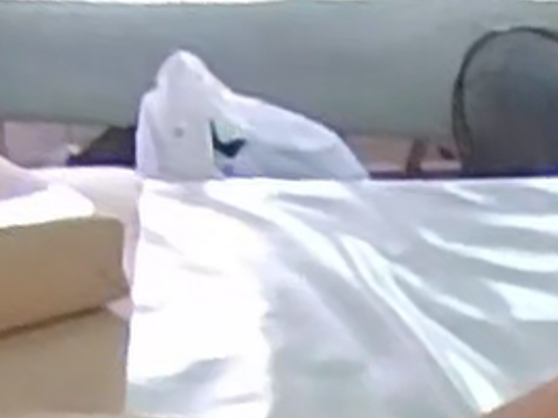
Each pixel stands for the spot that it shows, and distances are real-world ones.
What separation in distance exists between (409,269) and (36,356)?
29.5 centimetres

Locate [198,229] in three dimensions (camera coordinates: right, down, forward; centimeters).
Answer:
(-6.3, 1.6, 115.5)

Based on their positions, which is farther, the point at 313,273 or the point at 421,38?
the point at 421,38

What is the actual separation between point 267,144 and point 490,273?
0.377 m

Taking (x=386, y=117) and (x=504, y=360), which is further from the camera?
(x=386, y=117)

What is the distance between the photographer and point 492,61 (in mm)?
1658

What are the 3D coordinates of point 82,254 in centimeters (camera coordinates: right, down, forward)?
(-13.5, 3.1, 101.3)

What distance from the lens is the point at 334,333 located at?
39.31 inches

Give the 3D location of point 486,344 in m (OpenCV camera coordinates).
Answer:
(0.140, 0.092, 1.012)

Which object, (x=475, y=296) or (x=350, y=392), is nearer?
(x=350, y=392)

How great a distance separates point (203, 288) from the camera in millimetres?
1066

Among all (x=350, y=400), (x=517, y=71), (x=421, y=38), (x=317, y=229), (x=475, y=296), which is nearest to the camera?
(x=350, y=400)

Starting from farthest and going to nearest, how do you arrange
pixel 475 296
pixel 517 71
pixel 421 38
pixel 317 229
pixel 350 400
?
pixel 421 38 → pixel 517 71 → pixel 317 229 → pixel 475 296 → pixel 350 400

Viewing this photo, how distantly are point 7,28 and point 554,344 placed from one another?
1057 mm

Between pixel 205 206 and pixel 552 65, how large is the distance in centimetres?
62.6

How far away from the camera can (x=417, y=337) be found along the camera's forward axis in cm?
99.6

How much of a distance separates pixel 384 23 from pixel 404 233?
80.0 cm

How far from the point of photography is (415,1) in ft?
6.217

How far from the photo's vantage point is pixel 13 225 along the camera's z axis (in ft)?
3.311

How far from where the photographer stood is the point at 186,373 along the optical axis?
37.97 inches

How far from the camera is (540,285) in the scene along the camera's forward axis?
3.568ft

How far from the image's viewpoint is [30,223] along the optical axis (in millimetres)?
1013
